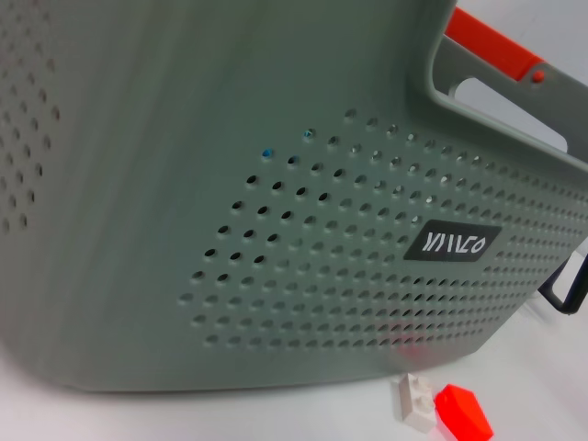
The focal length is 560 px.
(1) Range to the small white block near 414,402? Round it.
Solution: about 12 inches
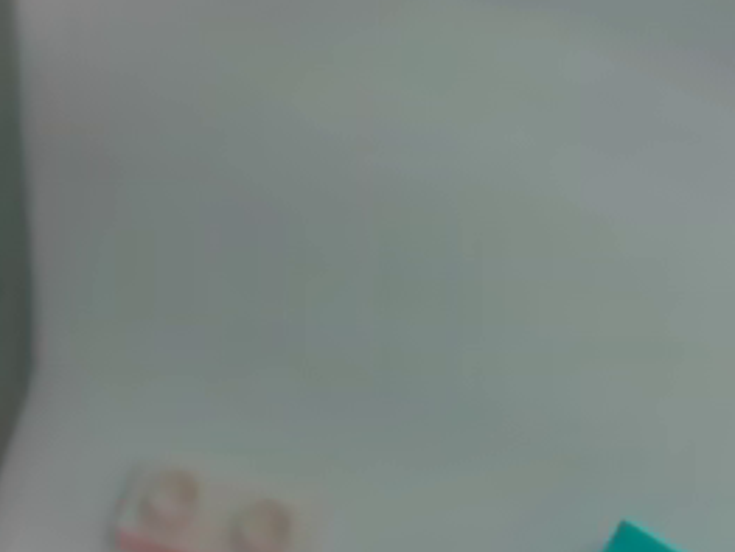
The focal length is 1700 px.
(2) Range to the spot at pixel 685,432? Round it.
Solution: about 12 inches
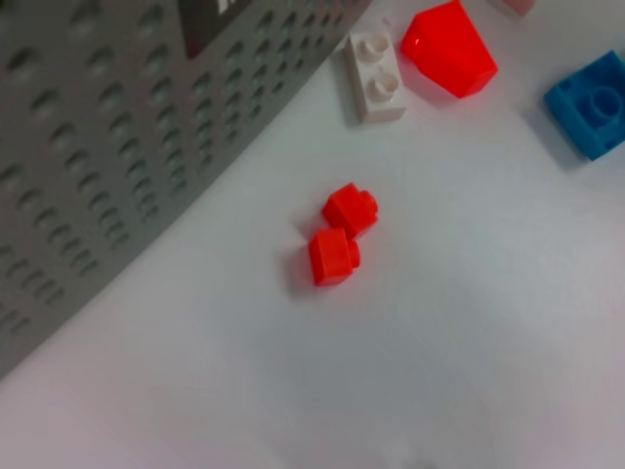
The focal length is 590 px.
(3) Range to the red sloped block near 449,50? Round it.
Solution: about 9 inches
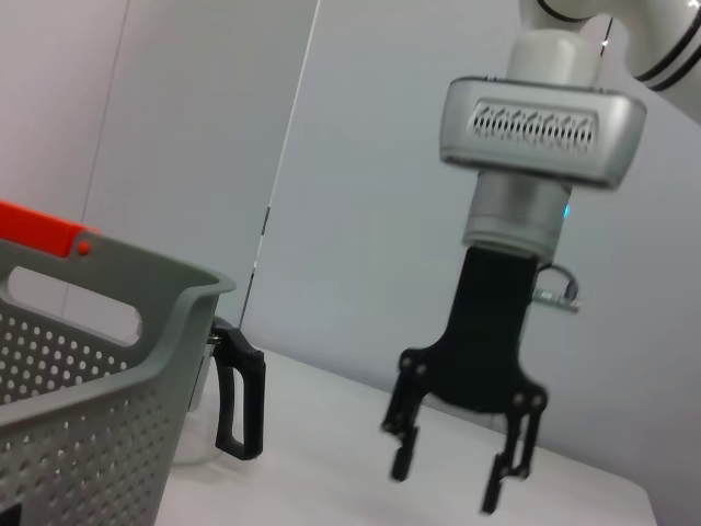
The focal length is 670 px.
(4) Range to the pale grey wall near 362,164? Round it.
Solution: about 38 inches
